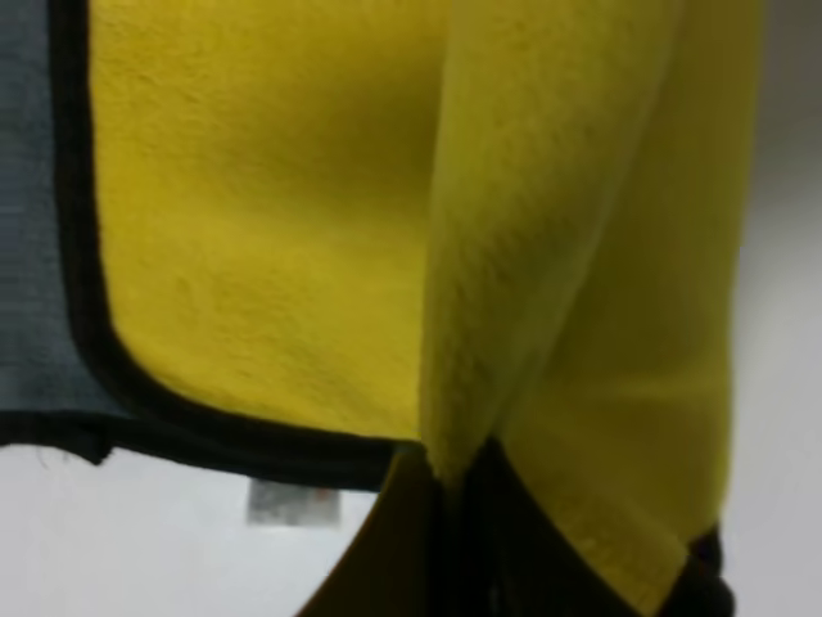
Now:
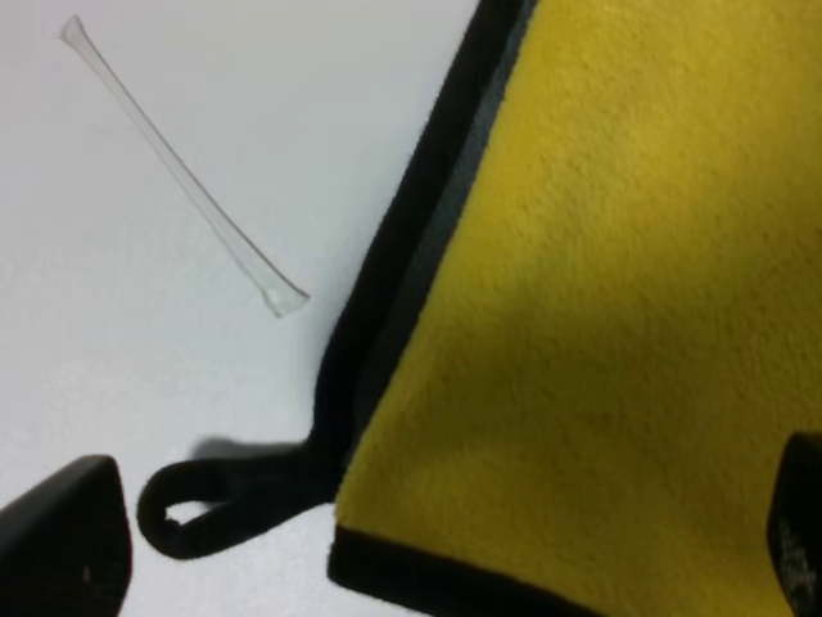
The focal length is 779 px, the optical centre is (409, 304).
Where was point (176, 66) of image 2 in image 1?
out of view
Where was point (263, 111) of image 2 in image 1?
out of view
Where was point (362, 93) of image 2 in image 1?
out of view
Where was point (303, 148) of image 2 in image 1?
out of view
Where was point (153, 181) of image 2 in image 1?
out of view
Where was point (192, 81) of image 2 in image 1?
out of view
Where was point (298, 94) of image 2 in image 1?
out of view
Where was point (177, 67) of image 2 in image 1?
out of view
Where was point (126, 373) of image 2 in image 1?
out of view
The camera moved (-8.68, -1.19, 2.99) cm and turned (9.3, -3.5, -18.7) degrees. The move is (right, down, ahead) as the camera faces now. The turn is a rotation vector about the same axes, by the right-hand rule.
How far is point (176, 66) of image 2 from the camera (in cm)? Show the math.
In image 1: out of view, so can't triangulate
Estimated depth ~ 18.5 cm
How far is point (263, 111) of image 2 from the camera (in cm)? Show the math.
In image 1: out of view, so can't triangulate
Estimated depth ~ 18.2 cm
